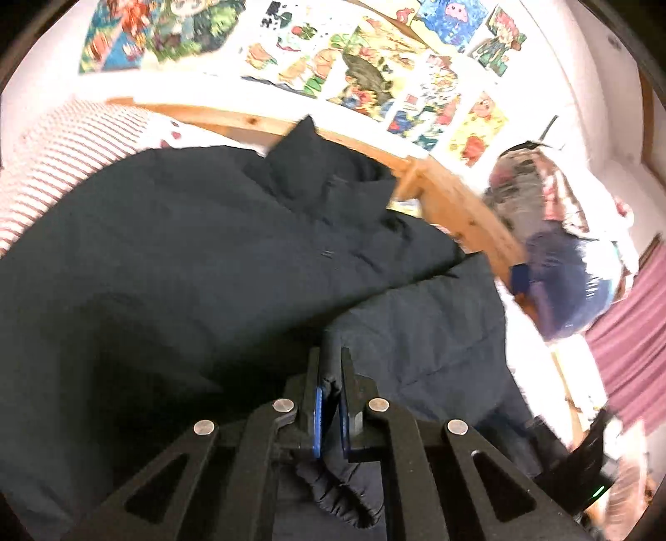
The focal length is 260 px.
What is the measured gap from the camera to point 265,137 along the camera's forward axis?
0.687m

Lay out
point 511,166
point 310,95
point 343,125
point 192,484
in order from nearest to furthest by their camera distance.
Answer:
point 192,484, point 511,166, point 310,95, point 343,125

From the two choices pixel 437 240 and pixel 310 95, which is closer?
pixel 437 240

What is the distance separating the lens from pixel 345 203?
1.088 feet

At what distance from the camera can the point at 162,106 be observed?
1.577 ft

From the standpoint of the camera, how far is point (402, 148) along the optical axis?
0.857m

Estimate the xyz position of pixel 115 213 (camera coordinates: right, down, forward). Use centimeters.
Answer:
(-13.3, -4.7, 11.3)

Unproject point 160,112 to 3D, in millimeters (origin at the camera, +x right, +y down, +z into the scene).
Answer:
(-487, -506, 489)

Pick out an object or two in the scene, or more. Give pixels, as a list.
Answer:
- large dark navy puffer jacket (187, 258)
- red-striped pillow (63, 150)
- pink curtain (633, 333)

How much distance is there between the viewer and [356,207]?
34.3cm

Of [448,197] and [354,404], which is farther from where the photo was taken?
[448,197]

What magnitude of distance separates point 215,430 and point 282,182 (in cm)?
26.8

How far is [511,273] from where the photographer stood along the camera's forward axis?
21.63 inches

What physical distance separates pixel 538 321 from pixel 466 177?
2.726 feet

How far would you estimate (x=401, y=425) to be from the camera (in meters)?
0.065

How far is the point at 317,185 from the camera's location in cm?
29.9

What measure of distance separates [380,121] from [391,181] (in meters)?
0.574

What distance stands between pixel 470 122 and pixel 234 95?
895 mm
